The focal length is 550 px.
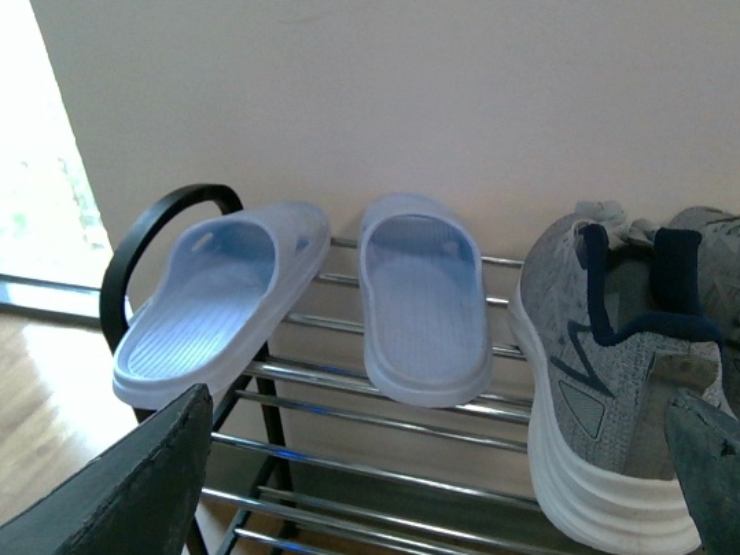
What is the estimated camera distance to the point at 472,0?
0.411 m

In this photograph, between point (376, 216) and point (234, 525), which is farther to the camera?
point (234, 525)

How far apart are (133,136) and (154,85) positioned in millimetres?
62

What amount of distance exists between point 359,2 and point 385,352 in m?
0.282

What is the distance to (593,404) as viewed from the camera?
0.738 feet

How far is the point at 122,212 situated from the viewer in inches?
23.96

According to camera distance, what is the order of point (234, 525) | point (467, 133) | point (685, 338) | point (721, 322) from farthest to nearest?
point (234, 525)
point (467, 133)
point (721, 322)
point (685, 338)

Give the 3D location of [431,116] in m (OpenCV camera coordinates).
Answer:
(0.053, -0.138, 0.465)

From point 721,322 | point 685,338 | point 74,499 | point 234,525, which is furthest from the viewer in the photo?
point 234,525

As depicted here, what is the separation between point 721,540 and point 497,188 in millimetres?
421

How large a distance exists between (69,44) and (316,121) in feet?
0.811

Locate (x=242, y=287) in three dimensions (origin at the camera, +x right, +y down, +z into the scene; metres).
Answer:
(-0.086, 0.007, 0.376)

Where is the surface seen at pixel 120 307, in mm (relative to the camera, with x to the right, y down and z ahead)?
(-170, 20, 380)

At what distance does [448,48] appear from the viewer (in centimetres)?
43.4

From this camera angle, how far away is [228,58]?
48.7 centimetres

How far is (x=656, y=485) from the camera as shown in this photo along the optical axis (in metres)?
0.216

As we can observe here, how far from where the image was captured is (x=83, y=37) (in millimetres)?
514

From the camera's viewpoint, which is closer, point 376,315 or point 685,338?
point 685,338

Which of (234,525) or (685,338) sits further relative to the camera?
(234,525)

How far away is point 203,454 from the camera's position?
0.315ft

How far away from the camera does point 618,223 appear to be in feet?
1.017

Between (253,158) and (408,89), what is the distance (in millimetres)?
167

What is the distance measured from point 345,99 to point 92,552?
452 mm
